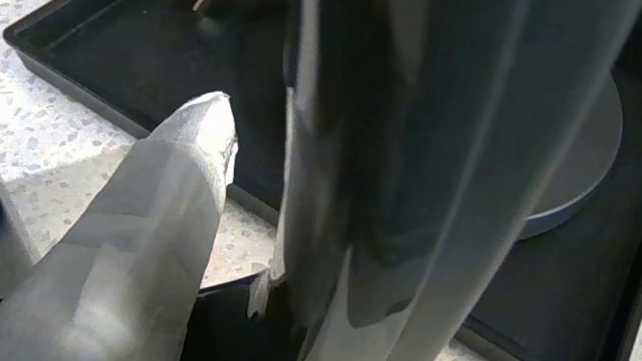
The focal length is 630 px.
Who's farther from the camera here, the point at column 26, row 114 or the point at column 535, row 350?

the point at column 26, row 114

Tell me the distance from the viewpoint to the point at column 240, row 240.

23.3 cm

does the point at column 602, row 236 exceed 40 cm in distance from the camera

no

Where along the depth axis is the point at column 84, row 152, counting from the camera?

24.9 cm

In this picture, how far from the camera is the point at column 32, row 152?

24.7 cm

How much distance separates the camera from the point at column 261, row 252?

23.0 cm

